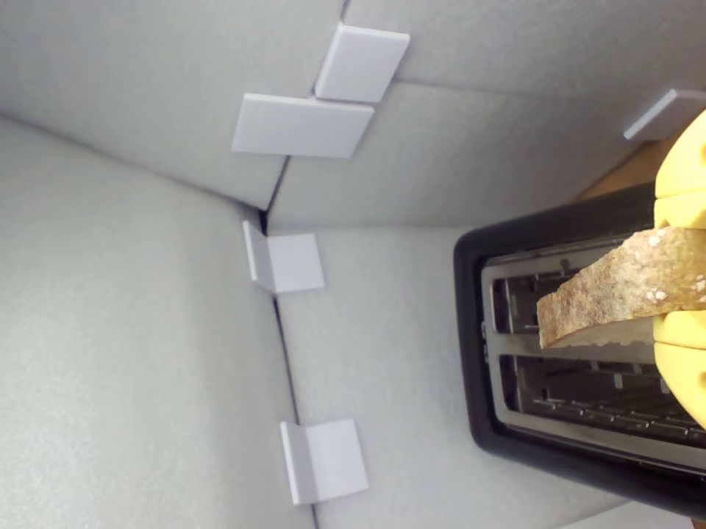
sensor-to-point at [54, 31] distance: 15.7 in.
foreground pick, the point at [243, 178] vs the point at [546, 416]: The point at [546, 416].
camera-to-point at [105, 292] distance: 17.0 in.
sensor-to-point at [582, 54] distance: 21.2 in.
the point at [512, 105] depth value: 23.1 in.
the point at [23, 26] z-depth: 15.3 in.
